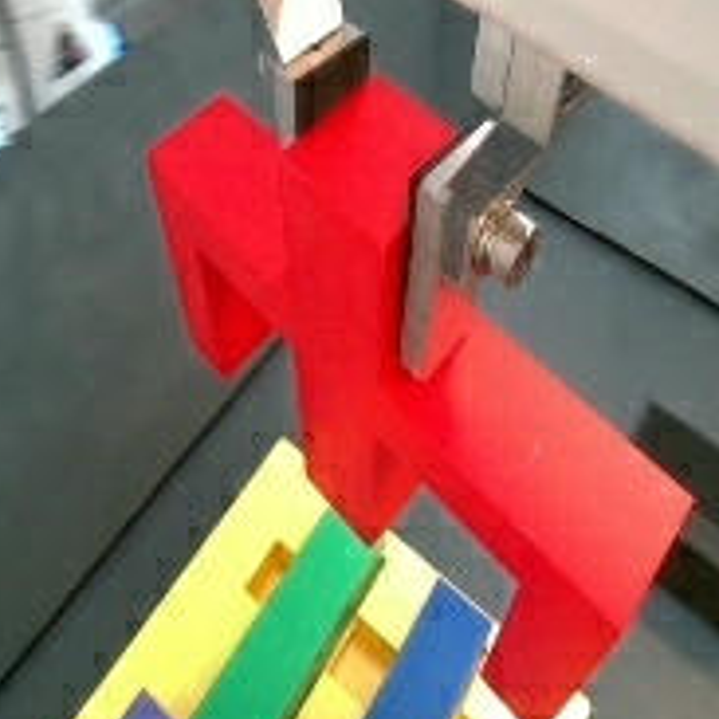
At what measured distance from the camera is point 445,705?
316mm

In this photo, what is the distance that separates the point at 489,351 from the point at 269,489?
0.276 meters

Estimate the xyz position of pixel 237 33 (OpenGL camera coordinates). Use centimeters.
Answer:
(-10.0, 20.1, -51.1)

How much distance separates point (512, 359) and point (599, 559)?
0.135ft

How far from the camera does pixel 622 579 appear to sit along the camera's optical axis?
4.95 inches

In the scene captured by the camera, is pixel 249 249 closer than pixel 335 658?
Yes

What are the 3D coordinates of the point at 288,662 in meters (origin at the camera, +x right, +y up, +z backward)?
(-0.038, -0.122, -0.324)

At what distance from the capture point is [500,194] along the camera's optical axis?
115mm

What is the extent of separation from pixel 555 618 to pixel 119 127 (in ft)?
1.366

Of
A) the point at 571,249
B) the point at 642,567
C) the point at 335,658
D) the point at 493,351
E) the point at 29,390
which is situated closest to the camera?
the point at 642,567

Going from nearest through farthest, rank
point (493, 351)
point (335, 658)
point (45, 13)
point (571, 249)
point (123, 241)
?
point (493, 351) → point (335, 658) → point (123, 241) → point (45, 13) → point (571, 249)

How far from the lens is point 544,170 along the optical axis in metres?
0.632

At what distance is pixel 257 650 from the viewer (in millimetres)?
326

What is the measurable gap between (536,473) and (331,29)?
0.282 ft

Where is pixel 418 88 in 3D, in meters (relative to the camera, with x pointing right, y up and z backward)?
(0.061, 0.211, -0.654)

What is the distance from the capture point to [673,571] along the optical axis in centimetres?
42.4

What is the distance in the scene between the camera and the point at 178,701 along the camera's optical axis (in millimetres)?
336

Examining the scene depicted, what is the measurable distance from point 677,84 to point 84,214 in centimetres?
43.3

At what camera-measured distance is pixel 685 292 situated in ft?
1.912

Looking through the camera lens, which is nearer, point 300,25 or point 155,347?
point 300,25

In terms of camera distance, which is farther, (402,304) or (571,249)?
(571,249)

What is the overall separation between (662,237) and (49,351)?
1.744ft

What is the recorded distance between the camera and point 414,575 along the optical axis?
0.380 m
